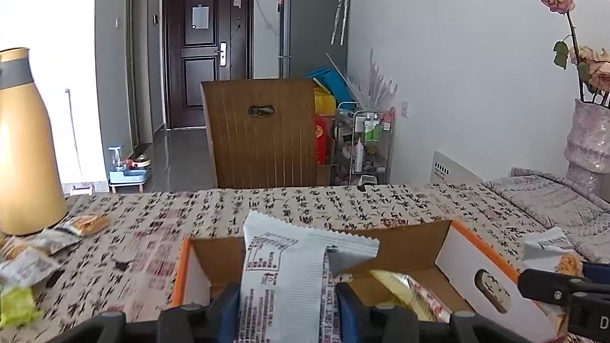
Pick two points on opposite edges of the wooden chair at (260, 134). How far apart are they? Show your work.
Actual size ~ 37.1 cm
Edges: (207, 138), (315, 130)
Apparent size = sqrt((315 - 207)**2 + (138 - 130)**2) = 108 px
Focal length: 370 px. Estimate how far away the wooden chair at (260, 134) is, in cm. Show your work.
Distance = focal length * actual size / apparent size = 370 * 37.1 / 108 = 127.1 cm
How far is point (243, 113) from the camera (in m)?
1.162
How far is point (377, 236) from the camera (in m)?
0.416
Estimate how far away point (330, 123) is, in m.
2.636
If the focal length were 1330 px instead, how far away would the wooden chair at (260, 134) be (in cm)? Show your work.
Distance = focal length * actual size / apparent size = 1330 * 37.1 / 108 = 456.9 cm
